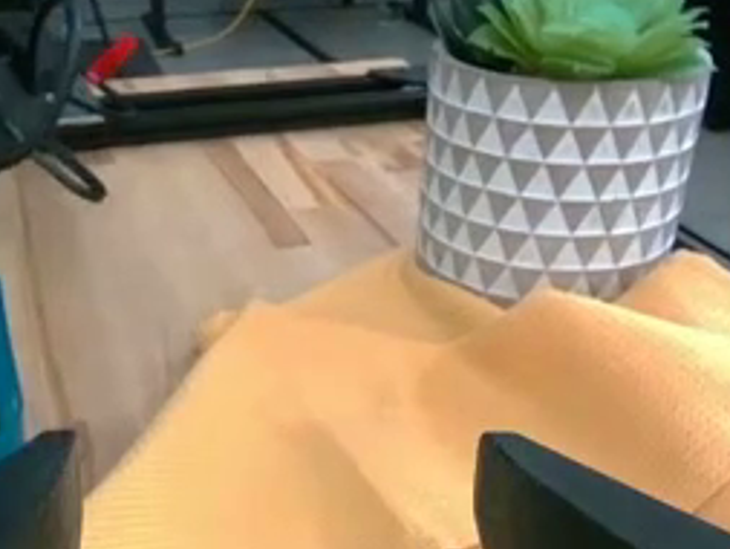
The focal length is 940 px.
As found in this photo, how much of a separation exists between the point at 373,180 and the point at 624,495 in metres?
0.580

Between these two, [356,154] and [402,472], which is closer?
[402,472]

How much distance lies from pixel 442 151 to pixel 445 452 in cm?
16.7

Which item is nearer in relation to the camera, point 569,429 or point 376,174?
point 569,429

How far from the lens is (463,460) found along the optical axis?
36.9 cm

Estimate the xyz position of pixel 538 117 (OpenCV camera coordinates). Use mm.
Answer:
(75, -70, 439)

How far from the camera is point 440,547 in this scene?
1.050 ft

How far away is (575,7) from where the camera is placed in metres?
0.440

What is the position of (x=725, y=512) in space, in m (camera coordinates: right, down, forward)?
(0.119, 0.080, 0.333)

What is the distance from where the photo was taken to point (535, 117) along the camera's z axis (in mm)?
439

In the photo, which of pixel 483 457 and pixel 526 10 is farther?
pixel 526 10

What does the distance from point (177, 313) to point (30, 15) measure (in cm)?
16.7

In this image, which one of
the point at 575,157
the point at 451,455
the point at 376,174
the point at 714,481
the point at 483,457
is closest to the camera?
the point at 483,457

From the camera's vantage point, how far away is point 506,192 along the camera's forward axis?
457mm

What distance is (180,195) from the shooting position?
0.620 m

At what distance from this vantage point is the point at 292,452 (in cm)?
36.4

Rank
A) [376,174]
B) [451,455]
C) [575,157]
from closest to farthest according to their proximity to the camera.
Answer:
[451,455] → [575,157] → [376,174]

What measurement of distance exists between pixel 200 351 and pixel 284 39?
13.442 feet

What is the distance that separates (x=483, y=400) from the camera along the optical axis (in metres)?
0.405

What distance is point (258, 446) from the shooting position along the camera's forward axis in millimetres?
365

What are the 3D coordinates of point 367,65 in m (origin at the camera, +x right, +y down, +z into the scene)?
(-0.001, -0.186, 0.859)

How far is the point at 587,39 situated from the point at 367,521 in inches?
9.16

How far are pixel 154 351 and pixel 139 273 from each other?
0.276 feet
